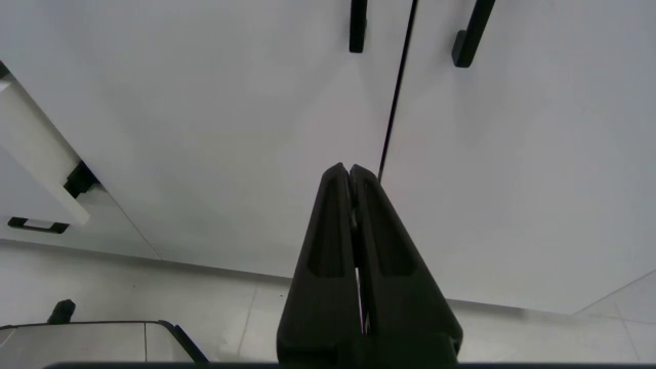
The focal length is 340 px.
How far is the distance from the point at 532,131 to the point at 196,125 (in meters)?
0.299

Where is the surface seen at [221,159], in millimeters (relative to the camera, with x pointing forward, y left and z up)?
(361, 111, 25)

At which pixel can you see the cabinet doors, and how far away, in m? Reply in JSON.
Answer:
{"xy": [205, 122], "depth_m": 0.317}

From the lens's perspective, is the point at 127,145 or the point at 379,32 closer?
the point at 379,32

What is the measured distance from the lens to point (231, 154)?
35.2 centimetres

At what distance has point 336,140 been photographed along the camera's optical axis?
0.316 meters

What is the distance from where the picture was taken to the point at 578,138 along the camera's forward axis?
0.275 m

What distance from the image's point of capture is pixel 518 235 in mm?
397

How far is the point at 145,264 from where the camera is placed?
2.470 ft

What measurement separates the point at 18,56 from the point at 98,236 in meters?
0.407

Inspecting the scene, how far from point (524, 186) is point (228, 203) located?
34.3 cm

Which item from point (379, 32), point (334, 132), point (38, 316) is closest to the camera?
point (379, 32)

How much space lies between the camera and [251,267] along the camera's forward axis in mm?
611

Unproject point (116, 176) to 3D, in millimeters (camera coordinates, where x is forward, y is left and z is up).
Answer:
(421, 264, 7)

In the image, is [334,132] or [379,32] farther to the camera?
[334,132]

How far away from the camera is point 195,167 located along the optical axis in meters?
0.380

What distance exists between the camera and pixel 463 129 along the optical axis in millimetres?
280

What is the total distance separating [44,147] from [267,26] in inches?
13.09
